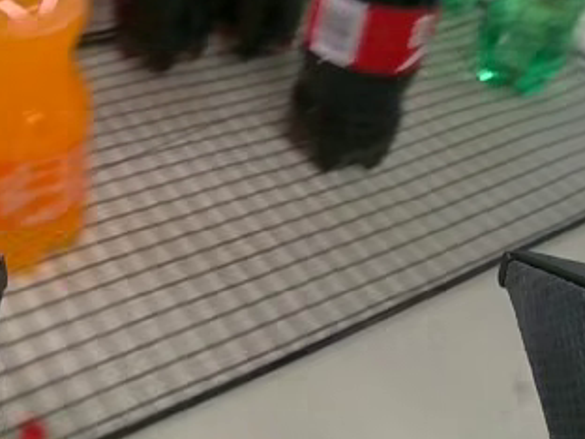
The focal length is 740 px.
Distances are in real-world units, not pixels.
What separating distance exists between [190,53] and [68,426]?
0.247 metres

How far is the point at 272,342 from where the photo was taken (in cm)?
30.6

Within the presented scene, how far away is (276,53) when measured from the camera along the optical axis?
47.5 centimetres

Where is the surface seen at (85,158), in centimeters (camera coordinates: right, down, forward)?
(-8.7, -2.5, 29.9)

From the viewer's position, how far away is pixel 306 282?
1.100 feet

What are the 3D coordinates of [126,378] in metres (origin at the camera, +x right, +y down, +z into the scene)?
(-0.064, 0.061, 0.279)

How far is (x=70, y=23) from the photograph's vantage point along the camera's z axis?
25.5 cm

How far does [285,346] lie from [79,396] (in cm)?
8.6

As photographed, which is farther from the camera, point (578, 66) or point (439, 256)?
point (578, 66)

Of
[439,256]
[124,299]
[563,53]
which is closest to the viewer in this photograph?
[124,299]

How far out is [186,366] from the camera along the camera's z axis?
11.36 inches

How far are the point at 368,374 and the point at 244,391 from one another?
0.168 ft

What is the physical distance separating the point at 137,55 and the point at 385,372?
0.773 feet

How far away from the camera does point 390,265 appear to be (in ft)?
1.154

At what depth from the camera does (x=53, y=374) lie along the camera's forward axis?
274 millimetres

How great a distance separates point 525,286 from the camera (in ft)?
0.340

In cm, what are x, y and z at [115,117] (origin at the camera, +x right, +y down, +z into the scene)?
(-9.9, -5.7, 40.0)

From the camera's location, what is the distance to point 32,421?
0.257 m

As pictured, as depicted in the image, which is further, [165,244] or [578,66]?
[578,66]

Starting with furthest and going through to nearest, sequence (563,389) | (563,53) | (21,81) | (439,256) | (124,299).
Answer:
(563,53)
(439,256)
(124,299)
(21,81)
(563,389)

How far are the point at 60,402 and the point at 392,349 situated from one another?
0.135m

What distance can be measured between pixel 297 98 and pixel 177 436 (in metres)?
0.188
